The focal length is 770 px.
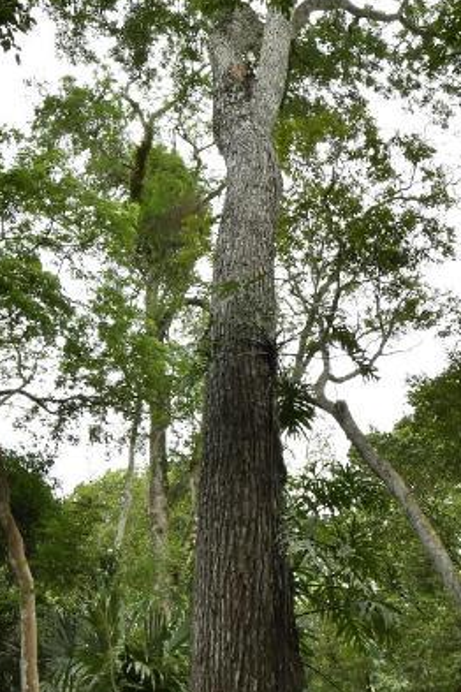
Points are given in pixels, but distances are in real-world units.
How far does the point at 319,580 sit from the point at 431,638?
9101 mm

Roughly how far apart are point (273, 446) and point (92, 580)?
650cm

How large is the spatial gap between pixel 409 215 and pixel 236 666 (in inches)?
237

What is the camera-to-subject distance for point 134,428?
13072 millimetres

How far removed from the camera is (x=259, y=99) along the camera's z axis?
7169 millimetres

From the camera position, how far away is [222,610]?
187 inches

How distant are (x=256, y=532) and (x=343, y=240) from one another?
502 cm

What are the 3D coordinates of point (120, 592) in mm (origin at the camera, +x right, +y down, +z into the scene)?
(-1342, 3095, 10227)

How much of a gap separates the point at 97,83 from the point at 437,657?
13.1 meters

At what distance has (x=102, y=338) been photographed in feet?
30.9

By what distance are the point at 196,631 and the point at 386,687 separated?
1315 centimetres

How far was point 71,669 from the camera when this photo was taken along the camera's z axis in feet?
31.0

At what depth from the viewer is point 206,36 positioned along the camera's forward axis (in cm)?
846

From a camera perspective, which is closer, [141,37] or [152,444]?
[141,37]

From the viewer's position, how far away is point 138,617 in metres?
9.63

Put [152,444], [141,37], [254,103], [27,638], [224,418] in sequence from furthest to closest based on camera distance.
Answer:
[152,444], [141,37], [27,638], [254,103], [224,418]

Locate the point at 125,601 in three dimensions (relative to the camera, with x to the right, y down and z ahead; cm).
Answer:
(-132, 333, 1060)

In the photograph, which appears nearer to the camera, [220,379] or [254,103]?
[220,379]

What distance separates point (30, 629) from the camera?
8.59 metres

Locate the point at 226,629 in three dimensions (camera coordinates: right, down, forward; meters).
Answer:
(0.00, 1.65, 4.68)

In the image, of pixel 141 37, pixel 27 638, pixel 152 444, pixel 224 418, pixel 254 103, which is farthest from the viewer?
pixel 152 444

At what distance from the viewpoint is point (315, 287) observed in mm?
9503

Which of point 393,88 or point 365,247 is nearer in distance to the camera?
point 365,247
